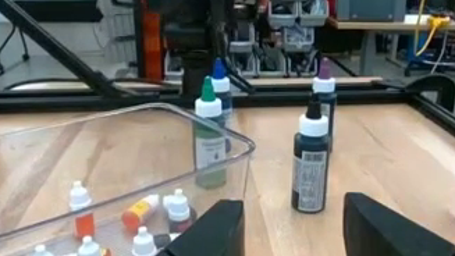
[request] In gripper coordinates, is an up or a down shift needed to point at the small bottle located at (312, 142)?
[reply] down
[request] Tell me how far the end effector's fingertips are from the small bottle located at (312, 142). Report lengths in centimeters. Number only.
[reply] 30.9
